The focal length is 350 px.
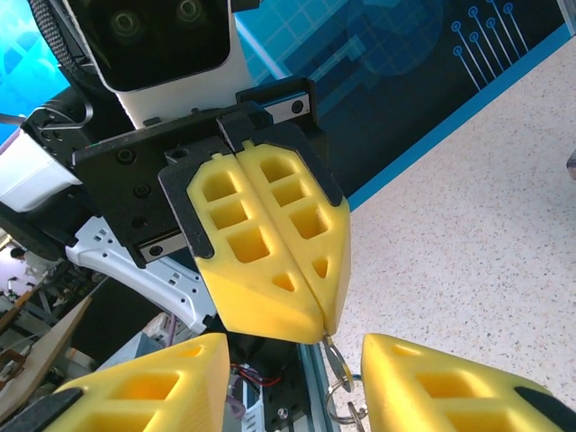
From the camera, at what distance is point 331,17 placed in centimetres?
63.2

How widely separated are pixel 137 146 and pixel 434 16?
0.71 metres

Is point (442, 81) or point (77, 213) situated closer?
point (77, 213)

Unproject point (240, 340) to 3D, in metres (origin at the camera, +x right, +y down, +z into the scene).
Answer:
(-0.063, 0.157, 0.456)

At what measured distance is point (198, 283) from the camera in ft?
1.47

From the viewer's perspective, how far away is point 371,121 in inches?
28.35

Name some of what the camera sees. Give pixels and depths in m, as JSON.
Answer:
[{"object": "small thin metal key", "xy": [333, 356], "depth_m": 0.101}]

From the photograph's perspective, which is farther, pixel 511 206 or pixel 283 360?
pixel 283 360

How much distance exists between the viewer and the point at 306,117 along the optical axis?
0.16 metres

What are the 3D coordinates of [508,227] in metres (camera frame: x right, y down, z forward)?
(0.270, 0.009, 0.429)

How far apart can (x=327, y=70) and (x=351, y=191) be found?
0.26m

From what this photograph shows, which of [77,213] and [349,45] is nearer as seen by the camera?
[77,213]

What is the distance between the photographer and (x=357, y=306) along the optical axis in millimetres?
513

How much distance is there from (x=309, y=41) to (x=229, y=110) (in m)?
0.59

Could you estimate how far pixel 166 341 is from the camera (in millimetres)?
799

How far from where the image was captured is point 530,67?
0.65 m

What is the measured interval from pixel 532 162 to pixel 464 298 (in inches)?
8.83

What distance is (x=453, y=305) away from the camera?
16.07 inches
